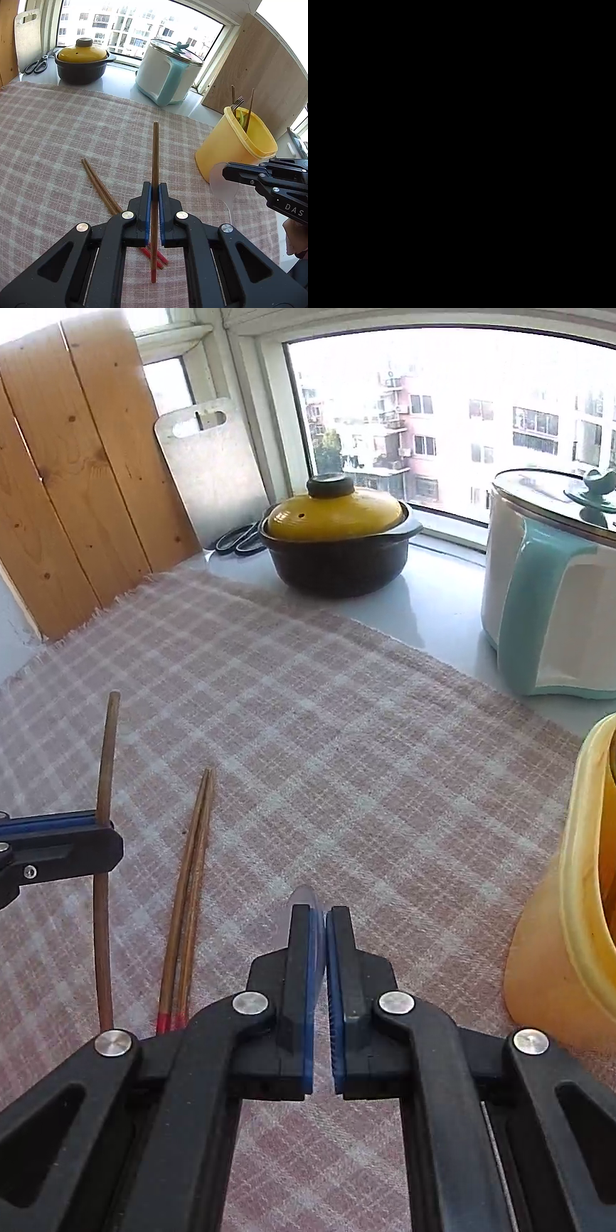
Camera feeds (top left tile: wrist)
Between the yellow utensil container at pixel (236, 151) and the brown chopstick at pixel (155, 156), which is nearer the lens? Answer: brown chopstick
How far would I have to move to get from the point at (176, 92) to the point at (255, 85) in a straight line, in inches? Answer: 13.5
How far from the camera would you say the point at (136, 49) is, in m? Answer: 0.464
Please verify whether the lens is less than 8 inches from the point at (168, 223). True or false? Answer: True
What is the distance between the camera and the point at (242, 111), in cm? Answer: 26.5
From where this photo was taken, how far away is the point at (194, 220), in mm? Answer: 76
